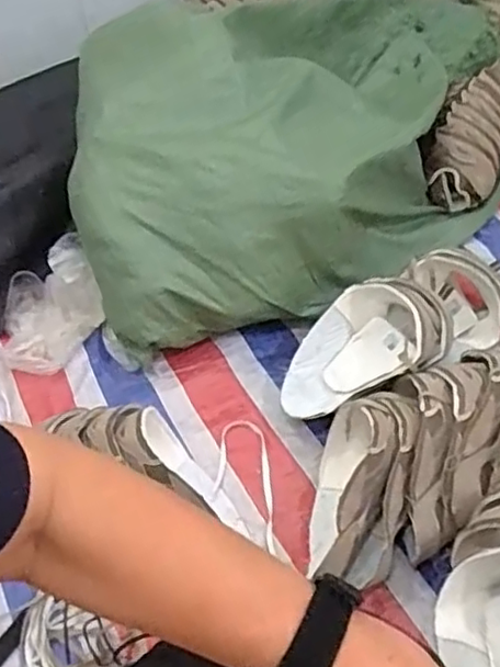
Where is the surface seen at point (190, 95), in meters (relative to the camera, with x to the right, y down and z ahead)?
(-0.093, -0.368, 1.042)

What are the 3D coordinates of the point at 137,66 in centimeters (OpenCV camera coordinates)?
(-18.1, -42.9, 107.6)

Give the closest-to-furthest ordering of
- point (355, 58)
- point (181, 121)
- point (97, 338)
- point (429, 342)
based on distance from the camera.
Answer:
point (429, 342) → point (181, 121) → point (97, 338) → point (355, 58)

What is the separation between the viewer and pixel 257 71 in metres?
1.06

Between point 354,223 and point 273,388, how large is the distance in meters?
0.28

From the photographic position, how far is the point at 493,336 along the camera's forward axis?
101.8cm

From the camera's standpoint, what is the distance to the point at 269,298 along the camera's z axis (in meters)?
1.02

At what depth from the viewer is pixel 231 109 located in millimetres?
1041

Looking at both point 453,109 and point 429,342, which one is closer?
point 429,342

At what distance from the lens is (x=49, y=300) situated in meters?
1.14

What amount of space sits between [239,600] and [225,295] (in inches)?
27.60

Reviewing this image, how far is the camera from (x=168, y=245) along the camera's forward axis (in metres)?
1.01

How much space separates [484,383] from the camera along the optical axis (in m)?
0.85

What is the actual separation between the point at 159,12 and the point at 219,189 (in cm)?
39.2

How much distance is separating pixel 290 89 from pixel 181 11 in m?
0.25

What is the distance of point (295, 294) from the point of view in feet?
3.42

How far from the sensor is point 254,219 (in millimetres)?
986

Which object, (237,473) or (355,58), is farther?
(355,58)

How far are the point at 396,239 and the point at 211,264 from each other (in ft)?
1.10

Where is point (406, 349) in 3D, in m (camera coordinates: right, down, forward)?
(0.219, 0.022, 0.969)

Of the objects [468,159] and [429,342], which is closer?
[429,342]

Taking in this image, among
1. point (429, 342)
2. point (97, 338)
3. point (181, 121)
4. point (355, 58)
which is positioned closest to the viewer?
point (429, 342)

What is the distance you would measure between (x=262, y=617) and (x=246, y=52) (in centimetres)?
95.1
